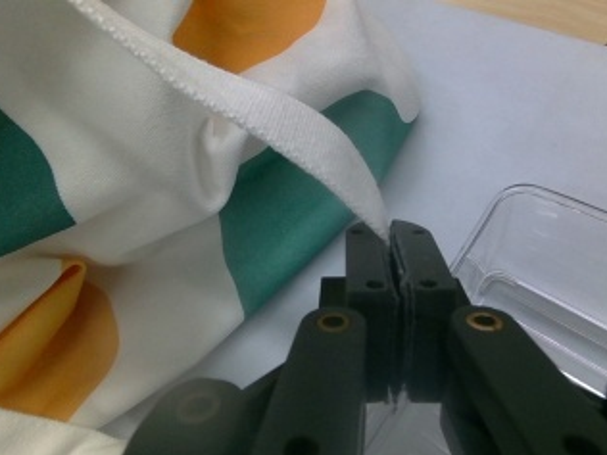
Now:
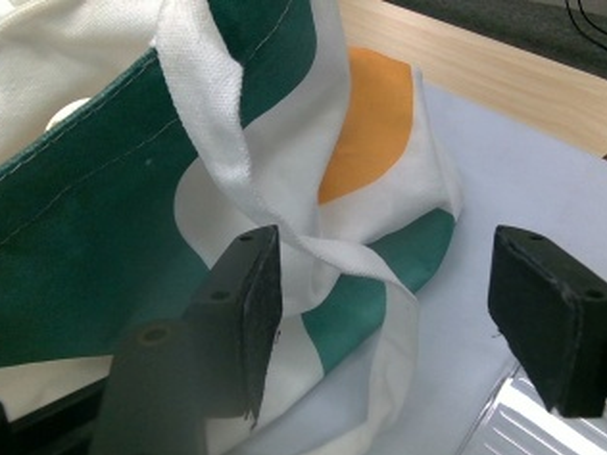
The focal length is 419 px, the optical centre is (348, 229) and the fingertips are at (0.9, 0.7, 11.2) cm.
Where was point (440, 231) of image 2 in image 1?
[380, 125]
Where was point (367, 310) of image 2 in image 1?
[297, 233]
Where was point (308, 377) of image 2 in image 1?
[227, 316]
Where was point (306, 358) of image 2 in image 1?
[225, 294]
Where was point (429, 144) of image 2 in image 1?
[350, 7]
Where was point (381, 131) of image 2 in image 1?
[291, 3]
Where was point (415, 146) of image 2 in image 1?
[333, 13]
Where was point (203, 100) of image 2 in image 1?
out of view
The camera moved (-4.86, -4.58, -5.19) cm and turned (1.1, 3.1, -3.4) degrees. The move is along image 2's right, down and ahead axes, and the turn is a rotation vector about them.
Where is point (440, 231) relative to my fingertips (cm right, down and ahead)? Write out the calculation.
Same point in image 1: (380, 125)
Lens distortion: small
Without the rotation = (380, 125) rotated by (-1.1, -3.1, 3.4) degrees = (363, 135)
Shift in y = 135 - 231 = -96 px
Pixels from centre = 135 - 229 = -94 px
Depth = (focal length * move down - pixels from centre * move ahead) / shift = (419 * (-4.58) - (-94) * (-5.19)) / (-96) = (-1919.02 - 487.86) / (-96) = -2406.88 / (-96) = 25.1 cm
Right of the camera = (x - centre x) * depth / focal length = (440 - 348) * 25.1 / 419 = 5.5 cm
Down from the camera = (y - centre y) * depth / focal length = (231 - 229) * 25.1 / 419 = 0.1 cm
Offset = (right, down, depth) - fingertips = (5.5, 0.1, 25.1) - (0.9, 0.7, 11.2) = (4.6, -0.6, 13.9) cm
Is that point where the fingertips would close? no
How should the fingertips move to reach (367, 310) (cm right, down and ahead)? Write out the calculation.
Same point in image 1: (297, 233)
Lens distortion: small
Without the rotation = (297, 233) rotated by (-1.1, -3.1, 3.4) degrees = (273, 237)
Shift in x = 273 - 367 = -94 px
Pixels from centre = 273 - 348 = -75 px
Depth = (focal length * move right - pixels from centre * move ahead) / shift = (419 * (-4.86) - (-75) * (-5.19)) / (-94) = (-2036.34 - 389.25) / (-94) = -2425.59 / (-94) = 25.8 cm
Right of the camera = (x - centre x) * depth / focal length = (367 - 348) * 25.8 / 419 = 1.2 cm
Down from the camera = (y - centre y) * depth / focal length = (310 - 229) * 25.8 / 419 = 5.0 cm
Offset = (right, down, depth) - fingertips = (1.2, 5.0, 25.8) - (0.9, 0.7, 11.2) = (0.3, 4.3, 14.6) cm
Is that point where the fingertips would close? no
